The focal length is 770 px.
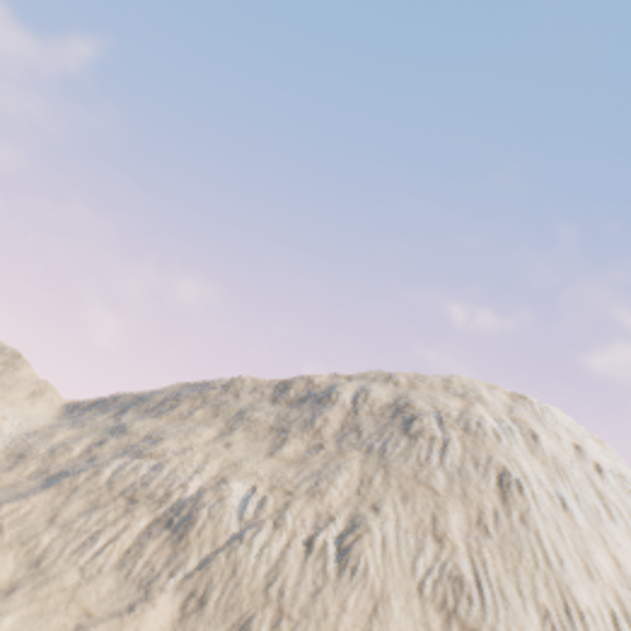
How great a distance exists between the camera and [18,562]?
59.9 metres

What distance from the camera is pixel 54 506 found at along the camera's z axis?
6842cm

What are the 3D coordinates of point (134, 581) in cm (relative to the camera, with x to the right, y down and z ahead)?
(-1405, 1927, 5987)

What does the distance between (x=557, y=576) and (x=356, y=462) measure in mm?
19634

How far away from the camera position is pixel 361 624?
5917 cm

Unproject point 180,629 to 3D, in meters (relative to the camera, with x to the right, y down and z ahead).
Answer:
(-9.84, 20.73, 55.77)

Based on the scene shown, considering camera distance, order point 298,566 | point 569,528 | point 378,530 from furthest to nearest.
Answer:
1. point 569,528
2. point 378,530
3. point 298,566

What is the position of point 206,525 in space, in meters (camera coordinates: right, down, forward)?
(-9.65, 16.75, 66.48)

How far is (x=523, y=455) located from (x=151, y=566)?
1703 inches

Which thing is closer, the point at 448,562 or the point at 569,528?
the point at 448,562

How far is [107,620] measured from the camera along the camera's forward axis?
5459 centimetres

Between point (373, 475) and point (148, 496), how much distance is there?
2175 centimetres

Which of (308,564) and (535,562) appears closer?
(308,564)

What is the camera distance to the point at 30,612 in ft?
175

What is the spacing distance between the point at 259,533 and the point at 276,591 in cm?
617

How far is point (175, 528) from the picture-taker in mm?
66343

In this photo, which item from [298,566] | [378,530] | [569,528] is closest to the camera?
[298,566]

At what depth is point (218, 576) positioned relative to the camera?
6119 cm

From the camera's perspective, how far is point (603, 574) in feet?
244

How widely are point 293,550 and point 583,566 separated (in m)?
25.1

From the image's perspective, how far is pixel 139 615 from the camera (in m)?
55.6

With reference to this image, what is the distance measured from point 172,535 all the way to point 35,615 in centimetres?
1419
